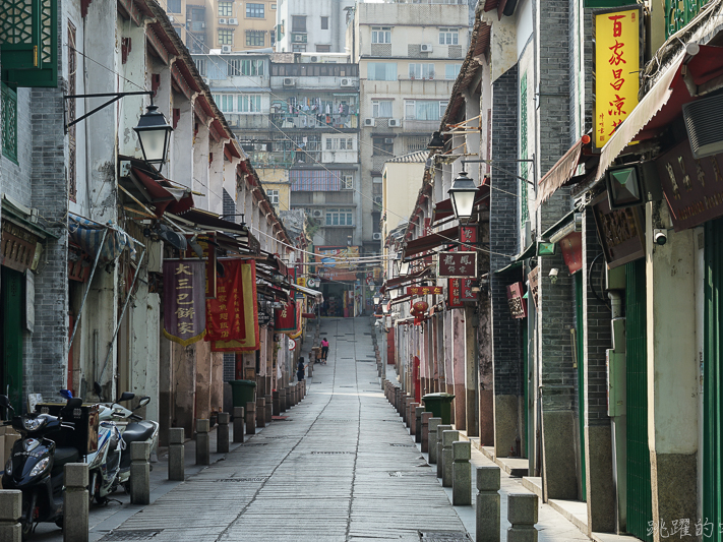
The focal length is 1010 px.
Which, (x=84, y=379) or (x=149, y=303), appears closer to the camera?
(x=84, y=379)

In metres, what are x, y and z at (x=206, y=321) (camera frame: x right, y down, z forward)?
(-3.55, 1.17, 23.08)

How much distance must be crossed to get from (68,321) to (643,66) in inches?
389

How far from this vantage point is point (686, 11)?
880cm

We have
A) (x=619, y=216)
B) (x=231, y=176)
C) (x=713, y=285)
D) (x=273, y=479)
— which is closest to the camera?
(x=713, y=285)

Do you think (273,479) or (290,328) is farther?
(290,328)

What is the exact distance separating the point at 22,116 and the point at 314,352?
53080mm

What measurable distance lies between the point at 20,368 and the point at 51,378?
0.46 m

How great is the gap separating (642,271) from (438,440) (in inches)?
292

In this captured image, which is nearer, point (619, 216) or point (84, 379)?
point (619, 216)

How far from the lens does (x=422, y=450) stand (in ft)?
69.2

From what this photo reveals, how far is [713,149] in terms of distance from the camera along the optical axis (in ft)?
22.5

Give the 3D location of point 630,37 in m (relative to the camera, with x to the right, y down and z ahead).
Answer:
(2.70, -2.34, 10.08)

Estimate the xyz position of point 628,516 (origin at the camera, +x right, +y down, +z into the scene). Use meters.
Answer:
(2.96, 2.71, 11.15)

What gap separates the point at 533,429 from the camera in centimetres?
1623

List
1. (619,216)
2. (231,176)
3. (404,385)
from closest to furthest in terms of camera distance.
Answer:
(619,216), (231,176), (404,385)

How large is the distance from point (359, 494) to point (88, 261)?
6.57 meters

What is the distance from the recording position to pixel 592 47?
10.7 meters

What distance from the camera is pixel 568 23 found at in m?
14.8

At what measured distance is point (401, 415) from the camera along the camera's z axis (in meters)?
33.4

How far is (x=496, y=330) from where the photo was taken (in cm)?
1982

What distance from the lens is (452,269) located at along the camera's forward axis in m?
22.2

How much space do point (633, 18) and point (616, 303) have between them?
3228 mm
